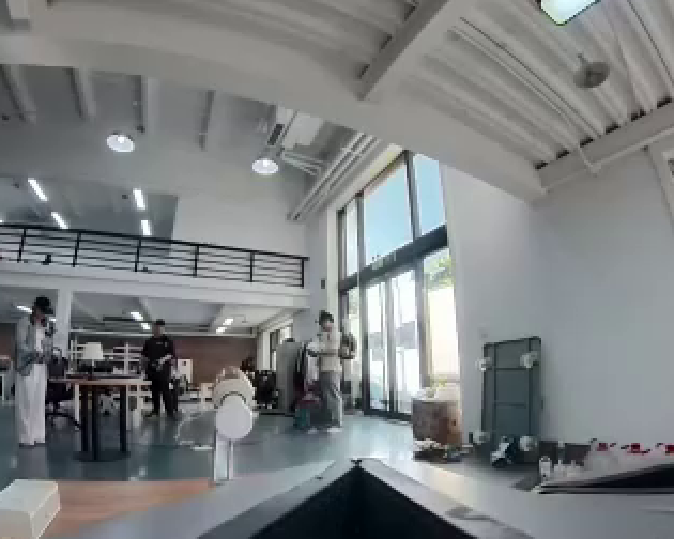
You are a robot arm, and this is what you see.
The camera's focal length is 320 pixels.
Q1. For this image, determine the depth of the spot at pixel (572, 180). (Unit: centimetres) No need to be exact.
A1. 255 centimetres

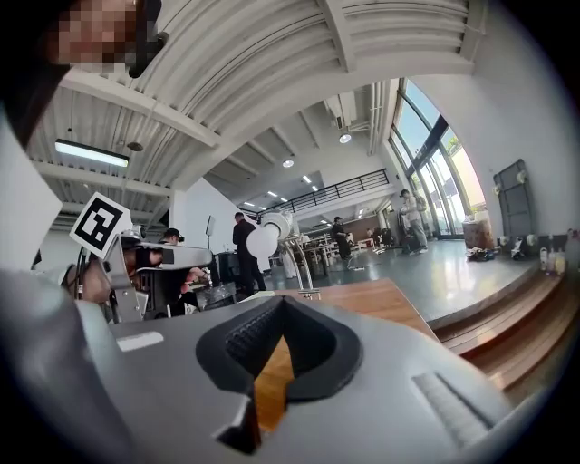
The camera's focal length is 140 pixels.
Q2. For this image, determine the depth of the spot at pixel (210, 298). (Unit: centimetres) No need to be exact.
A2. 126 centimetres

